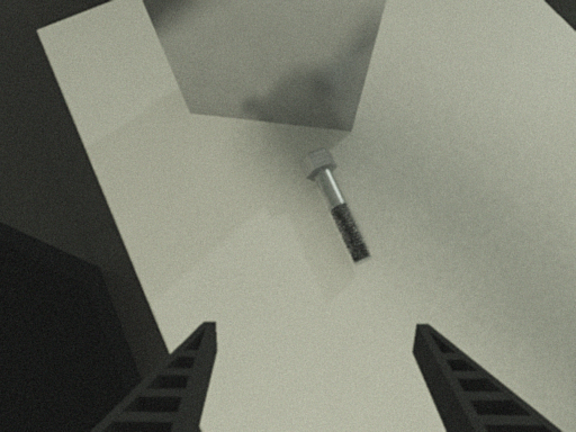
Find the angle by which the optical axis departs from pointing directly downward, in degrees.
about 20 degrees
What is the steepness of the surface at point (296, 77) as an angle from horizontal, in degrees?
about 90 degrees
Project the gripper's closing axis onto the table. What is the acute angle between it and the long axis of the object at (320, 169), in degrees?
about 68 degrees
